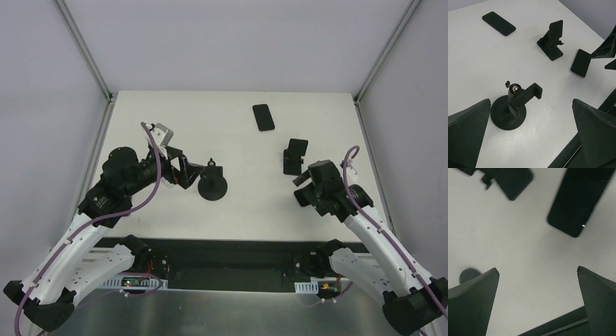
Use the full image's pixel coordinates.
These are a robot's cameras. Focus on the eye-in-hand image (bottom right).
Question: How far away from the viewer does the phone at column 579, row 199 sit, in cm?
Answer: 21.8 cm

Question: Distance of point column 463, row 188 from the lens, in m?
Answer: 0.332 m

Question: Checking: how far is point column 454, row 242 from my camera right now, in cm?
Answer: 40.9 cm

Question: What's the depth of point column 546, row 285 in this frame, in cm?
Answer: 30.4 cm

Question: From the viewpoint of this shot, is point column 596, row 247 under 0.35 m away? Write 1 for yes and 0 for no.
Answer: 1

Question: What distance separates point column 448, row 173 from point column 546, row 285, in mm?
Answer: 353 mm

